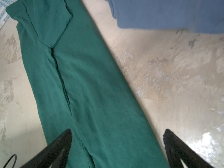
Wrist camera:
* **depth reading for the bare table at 188,87:** 124mm
* **the surface at 143,101 z distance from camera:** 151mm
* **distance camera to the surface at 153,76:** 145mm
* **the surface at 106,121 depth estimate:** 176mm
* **depth reading for the surface at 151,119:** 144mm
* **the surface at 193,93 depth (from camera):** 122mm
* **depth to the surface at 152,122:** 143mm
* **depth reading for the surface at 148,39:** 150mm
